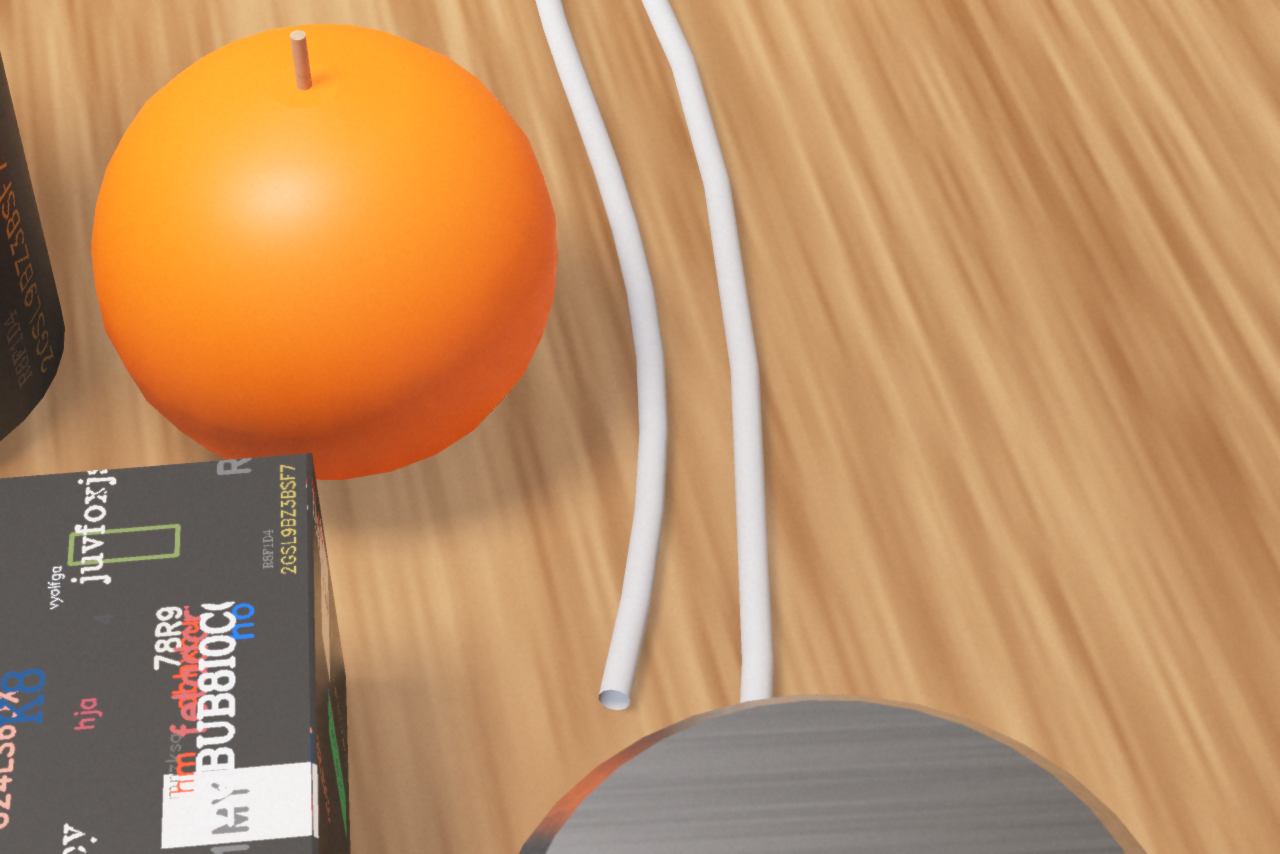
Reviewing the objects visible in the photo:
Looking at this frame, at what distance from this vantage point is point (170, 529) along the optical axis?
0.387m

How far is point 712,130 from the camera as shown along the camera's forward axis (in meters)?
0.526

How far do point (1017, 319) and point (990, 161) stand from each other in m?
0.045

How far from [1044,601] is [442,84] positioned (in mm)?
132

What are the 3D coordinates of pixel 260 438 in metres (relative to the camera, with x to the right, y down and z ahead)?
(-0.062, 0.002, 0.434)

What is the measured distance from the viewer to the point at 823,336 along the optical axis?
49.2 centimetres

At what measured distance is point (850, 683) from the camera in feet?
1.427

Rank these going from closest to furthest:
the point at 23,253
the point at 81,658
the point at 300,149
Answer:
the point at 81,658, the point at 300,149, the point at 23,253

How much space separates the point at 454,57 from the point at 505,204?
0.411 feet

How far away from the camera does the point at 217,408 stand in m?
0.431

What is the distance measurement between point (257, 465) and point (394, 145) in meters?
0.061

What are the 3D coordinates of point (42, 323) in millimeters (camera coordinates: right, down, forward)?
(-106, -18, 470)

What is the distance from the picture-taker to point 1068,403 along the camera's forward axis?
47.9 cm

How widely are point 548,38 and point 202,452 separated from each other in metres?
0.128

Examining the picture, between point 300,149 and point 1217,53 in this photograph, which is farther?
point 1217,53

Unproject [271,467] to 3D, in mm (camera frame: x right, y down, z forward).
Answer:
(-55, 6, 395)

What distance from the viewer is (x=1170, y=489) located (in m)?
0.464

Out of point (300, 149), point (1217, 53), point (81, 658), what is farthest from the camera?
point (1217, 53)

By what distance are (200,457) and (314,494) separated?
82 millimetres

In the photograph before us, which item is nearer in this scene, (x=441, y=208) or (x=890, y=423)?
(x=441, y=208)

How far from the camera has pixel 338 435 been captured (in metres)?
0.432

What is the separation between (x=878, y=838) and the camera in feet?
0.921
